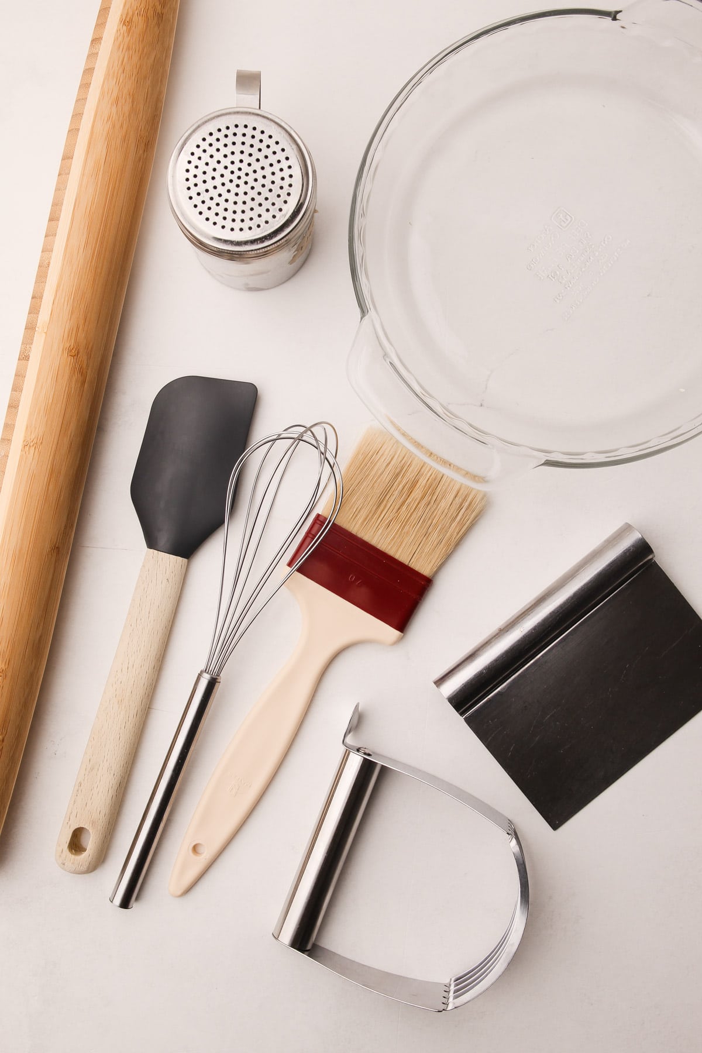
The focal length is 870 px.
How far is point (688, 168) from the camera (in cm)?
47.9
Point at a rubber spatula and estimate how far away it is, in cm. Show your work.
Location: (169, 537)
Edge pixels: (77, 870), (212, 377)
Size in the image = √((212 − 77)² + (870 − 377)²) = 511 px
Actual size ≈ 29.6 cm
Depth = focal length × actual size ÷ size in the image = 870 × 29.6 ÷ 511 = 50.4 cm
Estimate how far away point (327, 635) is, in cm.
50.6
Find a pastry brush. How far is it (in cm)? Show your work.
Location: (336, 617)
Edge pixels: (172, 892), (427, 465)
Size in the image = √((427 − 172)² + (892 − 465)²) = 497 px
Actual size ≈ 28.9 cm
Depth = focal length × actual size ÷ size in the image = 870 × 28.9 ÷ 497 = 50.6 cm
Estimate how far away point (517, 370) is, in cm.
48.4
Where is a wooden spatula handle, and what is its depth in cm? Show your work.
Location: (119, 716)
Edge pixels: (75, 871), (167, 555)
Size in the image = √((167 − 75)² + (871 − 555)²) = 329 px
Actual size ≈ 18.9 cm
Depth = focal length × actual size ÷ size in the image = 870 × 18.9 ÷ 329 = 50.0 cm
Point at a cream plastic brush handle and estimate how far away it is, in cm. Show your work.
Location: (269, 726)
Edge pixels: (172, 893), (346, 602)
Size in the image = √((346 − 172)² + (893 − 602)²) = 339 px
Actual size ≈ 19.6 cm
Depth = focal length × actual size ÷ size in the image = 870 × 19.6 ÷ 339 = 50.3 cm
